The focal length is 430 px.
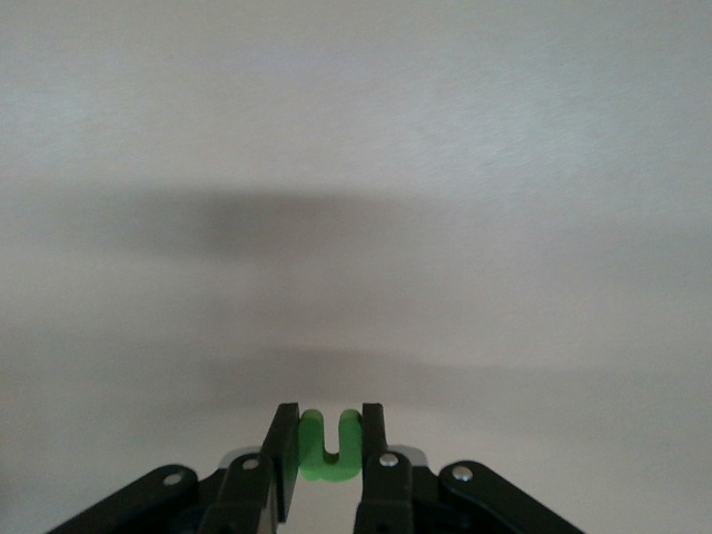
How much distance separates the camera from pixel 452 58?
0.188m

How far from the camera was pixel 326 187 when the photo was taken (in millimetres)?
201

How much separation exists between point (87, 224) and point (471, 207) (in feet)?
0.608

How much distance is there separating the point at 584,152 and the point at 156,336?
0.225 m

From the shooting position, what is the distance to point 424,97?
0.192 meters

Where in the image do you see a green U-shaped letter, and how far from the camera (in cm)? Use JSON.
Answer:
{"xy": [332, 458], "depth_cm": 14.5}

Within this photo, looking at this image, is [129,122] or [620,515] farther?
[620,515]

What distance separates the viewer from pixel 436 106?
0.192m

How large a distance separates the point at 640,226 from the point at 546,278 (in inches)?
1.91

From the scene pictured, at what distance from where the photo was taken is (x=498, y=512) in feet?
0.307

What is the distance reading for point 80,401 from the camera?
0.748ft

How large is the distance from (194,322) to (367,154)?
0.392 ft

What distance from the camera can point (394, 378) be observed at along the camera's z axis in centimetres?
21.9

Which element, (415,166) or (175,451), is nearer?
(415,166)

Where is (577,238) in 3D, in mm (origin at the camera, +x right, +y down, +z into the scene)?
(103, -14, 202)

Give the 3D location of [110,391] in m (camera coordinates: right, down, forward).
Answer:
(-0.131, 0.065, 0.226)

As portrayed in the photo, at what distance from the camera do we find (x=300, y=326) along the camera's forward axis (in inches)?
8.47
